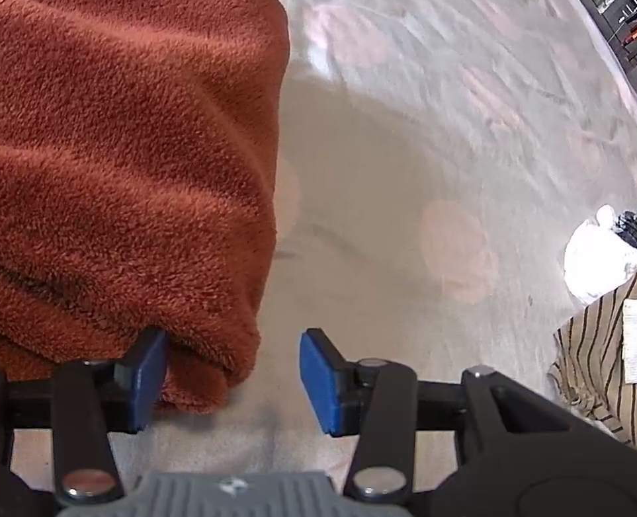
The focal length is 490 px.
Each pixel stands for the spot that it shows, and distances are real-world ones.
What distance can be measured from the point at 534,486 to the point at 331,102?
289 millimetres

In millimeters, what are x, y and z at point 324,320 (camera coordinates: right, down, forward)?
(3, 31, 245)

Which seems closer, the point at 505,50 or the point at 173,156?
the point at 173,156

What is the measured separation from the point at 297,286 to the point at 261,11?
139 millimetres

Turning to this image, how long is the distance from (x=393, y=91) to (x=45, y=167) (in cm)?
26.6

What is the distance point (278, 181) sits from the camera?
0.875 feet

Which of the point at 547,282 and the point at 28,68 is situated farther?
the point at 547,282

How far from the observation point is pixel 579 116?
506mm

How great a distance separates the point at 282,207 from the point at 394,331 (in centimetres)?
8.9

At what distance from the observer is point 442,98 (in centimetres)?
37.4

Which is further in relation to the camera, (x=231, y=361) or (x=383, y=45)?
(x=383, y=45)

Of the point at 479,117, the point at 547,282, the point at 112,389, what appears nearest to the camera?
the point at 112,389

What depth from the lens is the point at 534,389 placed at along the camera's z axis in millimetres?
295

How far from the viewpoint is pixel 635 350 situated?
0.939 feet

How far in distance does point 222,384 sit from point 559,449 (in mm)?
133

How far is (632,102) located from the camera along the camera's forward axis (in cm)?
65.9

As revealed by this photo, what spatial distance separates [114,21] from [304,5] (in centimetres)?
19.8

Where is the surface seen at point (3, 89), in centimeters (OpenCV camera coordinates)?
(-11.7, -6.3, 15.1)

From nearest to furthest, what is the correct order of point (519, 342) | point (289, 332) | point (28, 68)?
point (28, 68), point (289, 332), point (519, 342)

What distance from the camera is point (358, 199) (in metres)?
0.288

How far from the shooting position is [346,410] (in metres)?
0.097

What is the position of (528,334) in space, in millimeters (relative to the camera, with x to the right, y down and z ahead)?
(145, 53, 315)

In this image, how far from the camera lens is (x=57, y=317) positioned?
0.154 m
